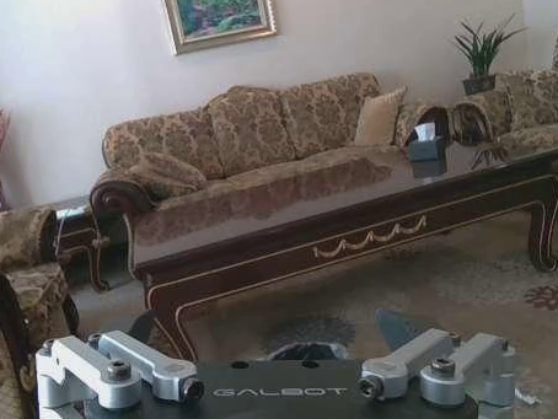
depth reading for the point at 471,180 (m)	1.85
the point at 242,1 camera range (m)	3.55
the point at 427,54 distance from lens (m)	4.01
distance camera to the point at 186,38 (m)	3.48
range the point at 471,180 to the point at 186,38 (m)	2.42
